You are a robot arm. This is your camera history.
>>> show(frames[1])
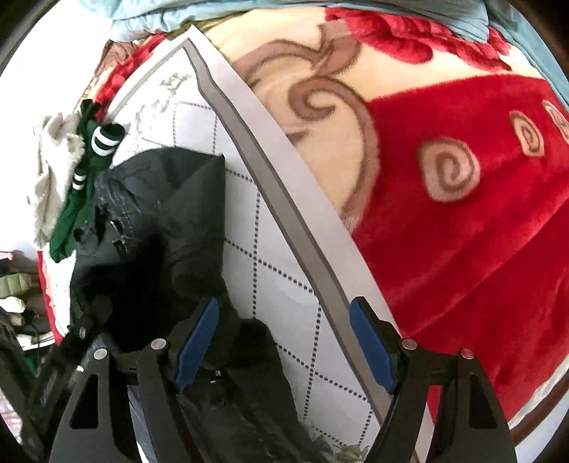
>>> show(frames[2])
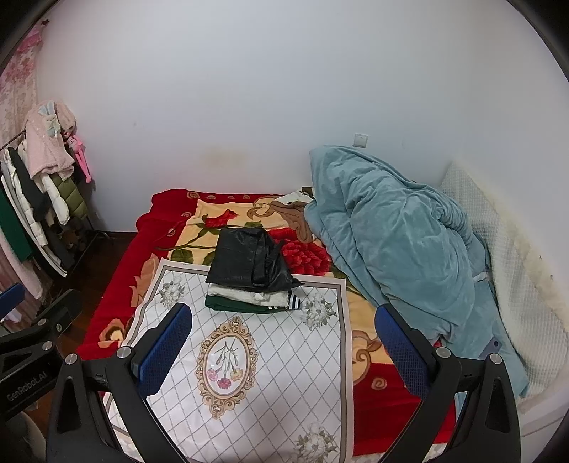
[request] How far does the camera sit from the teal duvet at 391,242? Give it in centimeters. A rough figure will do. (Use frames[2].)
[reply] 78 cm
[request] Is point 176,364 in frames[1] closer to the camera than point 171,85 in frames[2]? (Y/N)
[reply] Y
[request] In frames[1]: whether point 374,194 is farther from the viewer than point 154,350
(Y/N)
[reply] Y
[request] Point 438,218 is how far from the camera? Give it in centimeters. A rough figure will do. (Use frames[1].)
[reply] 13 cm
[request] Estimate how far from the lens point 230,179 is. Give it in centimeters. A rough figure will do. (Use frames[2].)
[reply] 142 cm
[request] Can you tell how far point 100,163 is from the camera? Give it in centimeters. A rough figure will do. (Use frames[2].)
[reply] 132 cm
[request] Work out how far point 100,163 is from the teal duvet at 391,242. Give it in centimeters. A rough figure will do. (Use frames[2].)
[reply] 215 cm
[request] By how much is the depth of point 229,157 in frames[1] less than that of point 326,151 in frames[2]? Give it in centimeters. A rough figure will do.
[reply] 102 cm
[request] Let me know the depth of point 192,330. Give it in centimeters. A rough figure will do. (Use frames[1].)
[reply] 8 cm
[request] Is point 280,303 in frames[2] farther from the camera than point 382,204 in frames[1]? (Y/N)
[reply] Y
